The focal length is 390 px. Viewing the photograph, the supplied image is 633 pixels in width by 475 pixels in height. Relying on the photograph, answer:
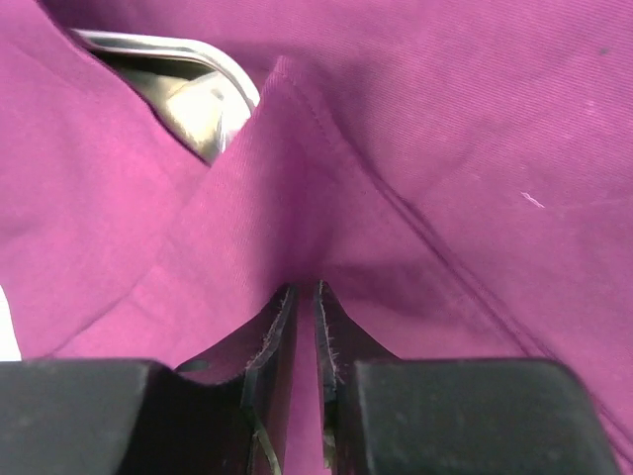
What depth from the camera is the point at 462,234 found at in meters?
0.139

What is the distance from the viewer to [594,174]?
0.114 metres

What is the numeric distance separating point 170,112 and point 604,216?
0.495 feet

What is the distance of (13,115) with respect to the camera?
17.1 centimetres

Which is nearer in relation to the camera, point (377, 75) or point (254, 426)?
point (254, 426)

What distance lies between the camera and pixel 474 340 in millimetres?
152

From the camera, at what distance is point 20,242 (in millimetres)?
192

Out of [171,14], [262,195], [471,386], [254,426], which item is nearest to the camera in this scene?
[471,386]

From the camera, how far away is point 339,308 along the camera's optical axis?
11.4cm

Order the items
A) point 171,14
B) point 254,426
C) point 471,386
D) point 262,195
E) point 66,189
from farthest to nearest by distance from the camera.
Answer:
point 66,189
point 171,14
point 262,195
point 254,426
point 471,386

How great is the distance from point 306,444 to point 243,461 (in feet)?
0.331

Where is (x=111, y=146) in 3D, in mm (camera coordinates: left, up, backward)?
(86, 39, -160)

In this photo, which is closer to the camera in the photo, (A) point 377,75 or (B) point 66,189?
(A) point 377,75

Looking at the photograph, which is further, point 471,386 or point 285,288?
point 285,288

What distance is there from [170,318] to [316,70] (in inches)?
4.71

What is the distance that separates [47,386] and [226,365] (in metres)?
0.042

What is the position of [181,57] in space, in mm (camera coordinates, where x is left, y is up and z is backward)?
(49, 65, -137)

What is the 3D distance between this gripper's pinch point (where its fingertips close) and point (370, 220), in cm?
3.7

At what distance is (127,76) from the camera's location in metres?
0.152

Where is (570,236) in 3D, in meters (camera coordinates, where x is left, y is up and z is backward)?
(-0.080, 0.001, -0.123)

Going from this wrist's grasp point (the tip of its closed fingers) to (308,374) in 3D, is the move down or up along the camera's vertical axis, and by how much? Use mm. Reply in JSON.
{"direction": "down", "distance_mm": 32}

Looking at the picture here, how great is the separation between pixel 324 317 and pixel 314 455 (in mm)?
86

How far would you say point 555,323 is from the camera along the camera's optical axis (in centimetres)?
13.5

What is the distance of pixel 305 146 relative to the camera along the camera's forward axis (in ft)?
0.438

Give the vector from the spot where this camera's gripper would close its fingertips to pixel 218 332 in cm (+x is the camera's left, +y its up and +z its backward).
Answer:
(3.6, -1.8, -1.1)

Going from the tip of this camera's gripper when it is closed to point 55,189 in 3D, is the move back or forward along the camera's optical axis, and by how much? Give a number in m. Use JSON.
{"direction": "forward", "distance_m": 0.028}

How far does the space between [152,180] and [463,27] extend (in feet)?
0.407
